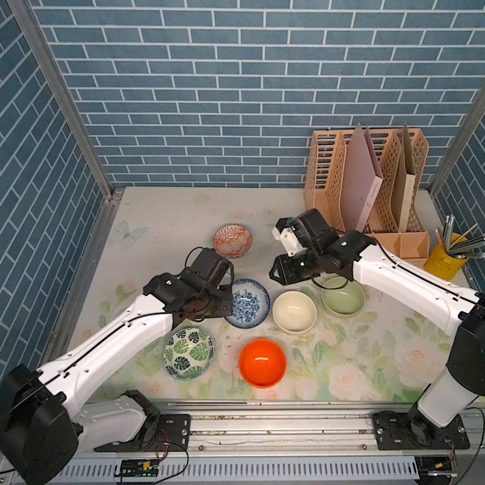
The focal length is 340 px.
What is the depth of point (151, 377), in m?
0.832
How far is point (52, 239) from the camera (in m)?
0.939
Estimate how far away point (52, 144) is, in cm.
94.4
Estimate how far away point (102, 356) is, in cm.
45.4
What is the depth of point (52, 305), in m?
0.944
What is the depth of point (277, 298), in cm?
89.9
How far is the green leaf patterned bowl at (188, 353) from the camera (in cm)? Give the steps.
Actual size ≈ 12.7 cm
Opposite edges: (162, 353), (214, 353)
Size in the image = 214 - 162 = 52 px
Distance = focal length * actual size / size in the image = 340 * 12.7 / 52 = 83.0 cm
